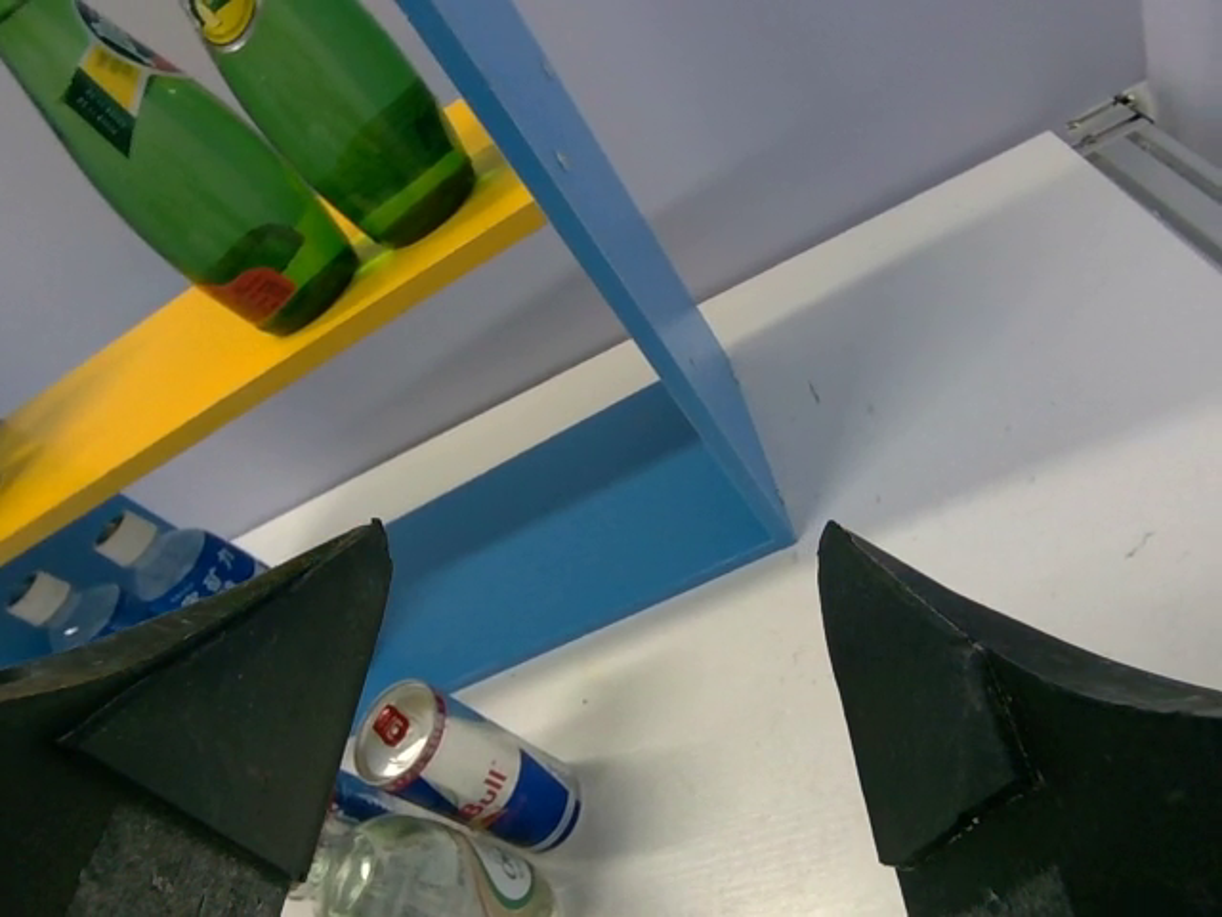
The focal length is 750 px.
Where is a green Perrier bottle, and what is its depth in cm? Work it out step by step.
Pixel: (167, 153)
Opposite edges: (113, 204), (217, 100)
Span in pixels = √((217 - 113)² + (204 - 100)²) = 147 px
True span ≈ 5.9 cm
Distance from the camera = focal length · true span / span in pixels = 750 · 5.9 / 147 = 30.1 cm
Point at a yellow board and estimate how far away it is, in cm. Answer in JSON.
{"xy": [193, 367], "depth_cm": 40.2}
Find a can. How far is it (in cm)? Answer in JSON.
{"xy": [426, 749], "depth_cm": 34.9}
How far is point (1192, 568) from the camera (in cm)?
35.5
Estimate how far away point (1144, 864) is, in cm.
5.8
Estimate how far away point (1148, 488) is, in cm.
38.6
